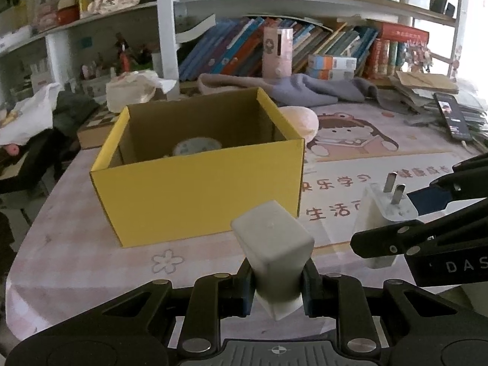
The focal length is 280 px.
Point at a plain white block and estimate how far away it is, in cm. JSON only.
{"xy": [275, 243], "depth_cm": 12.4}
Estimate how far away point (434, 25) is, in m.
0.924
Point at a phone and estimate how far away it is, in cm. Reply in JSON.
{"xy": [451, 114], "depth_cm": 64.5}
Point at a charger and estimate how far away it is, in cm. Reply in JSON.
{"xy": [384, 212], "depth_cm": 16.7}
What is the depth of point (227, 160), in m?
0.297
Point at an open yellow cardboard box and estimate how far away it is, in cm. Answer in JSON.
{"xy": [204, 183], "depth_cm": 30.5}
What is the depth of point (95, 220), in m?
0.360
